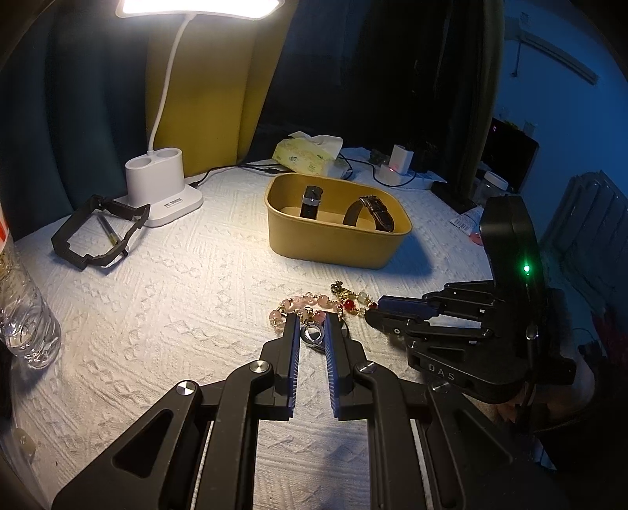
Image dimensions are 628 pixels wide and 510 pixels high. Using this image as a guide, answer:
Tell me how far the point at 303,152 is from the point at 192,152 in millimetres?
196

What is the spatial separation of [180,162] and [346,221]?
0.249 metres

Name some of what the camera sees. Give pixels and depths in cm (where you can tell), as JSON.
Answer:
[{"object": "pink bracelet", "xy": [302, 304]}, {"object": "pen", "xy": [110, 232], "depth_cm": 22.6}, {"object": "box", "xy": [334, 232], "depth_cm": 23.1}, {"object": "red beads", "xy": [348, 304], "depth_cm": 22.2}, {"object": "tissue pack", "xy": [310, 155], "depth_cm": 39.0}]

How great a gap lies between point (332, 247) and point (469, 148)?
0.965 m

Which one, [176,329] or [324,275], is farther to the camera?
[324,275]

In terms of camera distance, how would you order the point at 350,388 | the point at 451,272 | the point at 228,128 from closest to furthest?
1. the point at 350,388
2. the point at 451,272
3. the point at 228,128

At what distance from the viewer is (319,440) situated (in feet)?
0.412

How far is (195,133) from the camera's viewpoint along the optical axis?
33.2cm

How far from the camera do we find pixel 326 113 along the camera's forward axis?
584 mm

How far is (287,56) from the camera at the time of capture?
415 mm

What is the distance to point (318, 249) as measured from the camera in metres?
0.250

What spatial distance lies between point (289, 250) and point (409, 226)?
0.136 m

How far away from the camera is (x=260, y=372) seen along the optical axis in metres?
0.072

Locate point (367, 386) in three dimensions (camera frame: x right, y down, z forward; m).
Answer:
(0.018, 0.043, 0.070)

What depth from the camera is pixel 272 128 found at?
491 mm

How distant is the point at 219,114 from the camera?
0.334 metres

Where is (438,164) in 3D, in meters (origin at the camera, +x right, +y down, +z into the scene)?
(0.566, -0.409, 0.915)

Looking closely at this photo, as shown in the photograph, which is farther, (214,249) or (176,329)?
(214,249)
